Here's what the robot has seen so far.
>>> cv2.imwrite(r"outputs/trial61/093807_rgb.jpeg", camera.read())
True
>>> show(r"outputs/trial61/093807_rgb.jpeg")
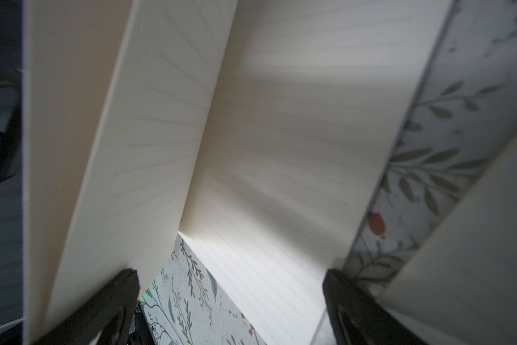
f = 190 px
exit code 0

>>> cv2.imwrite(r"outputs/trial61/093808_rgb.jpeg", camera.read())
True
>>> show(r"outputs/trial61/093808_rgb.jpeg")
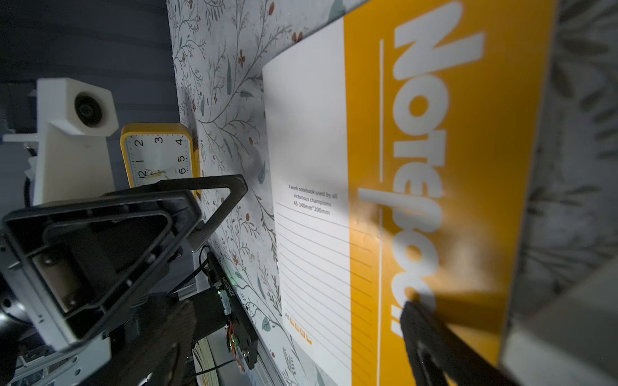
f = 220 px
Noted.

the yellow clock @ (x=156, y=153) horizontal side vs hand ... Left
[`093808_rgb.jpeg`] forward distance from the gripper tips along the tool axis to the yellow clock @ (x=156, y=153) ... 10.8 in
